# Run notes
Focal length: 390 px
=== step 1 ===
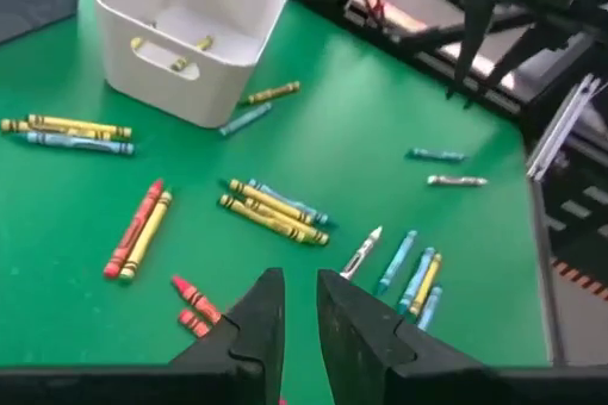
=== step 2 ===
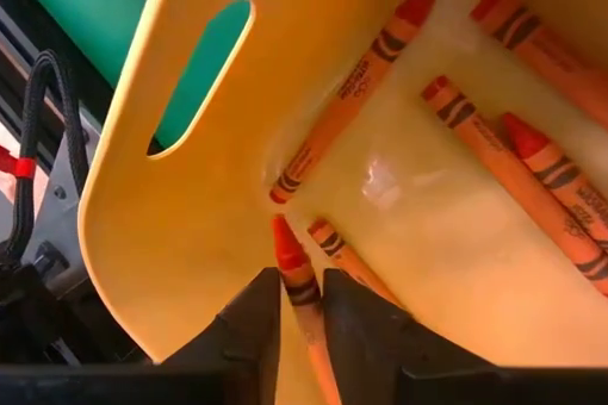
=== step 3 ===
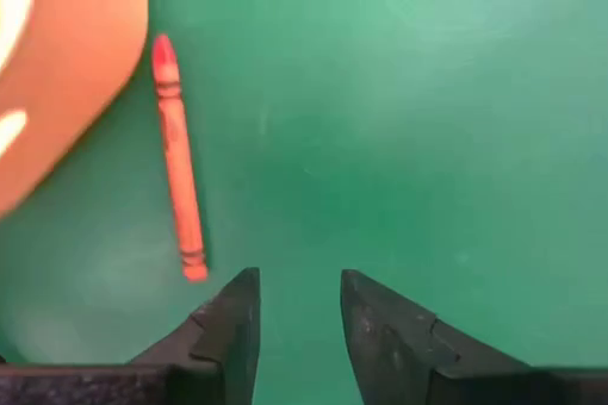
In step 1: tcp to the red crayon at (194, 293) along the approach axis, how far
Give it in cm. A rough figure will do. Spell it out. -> fourteen centimetres
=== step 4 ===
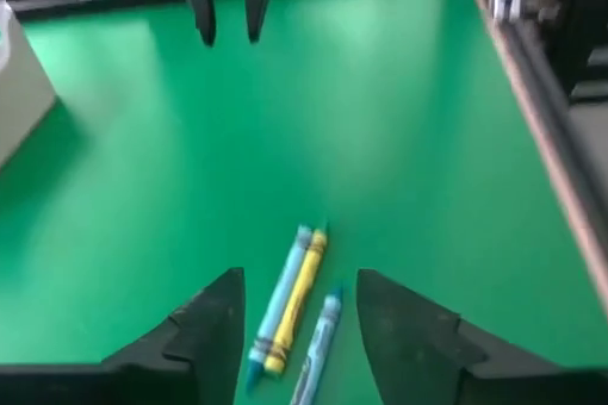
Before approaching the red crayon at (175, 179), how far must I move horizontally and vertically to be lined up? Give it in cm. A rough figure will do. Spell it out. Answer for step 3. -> left: four centimetres / up: two centimetres
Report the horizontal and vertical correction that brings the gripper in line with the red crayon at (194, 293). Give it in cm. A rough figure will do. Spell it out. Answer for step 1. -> left: six centimetres / down: nine centimetres
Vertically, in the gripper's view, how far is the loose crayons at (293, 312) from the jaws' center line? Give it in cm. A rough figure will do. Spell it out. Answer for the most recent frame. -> down: five centimetres
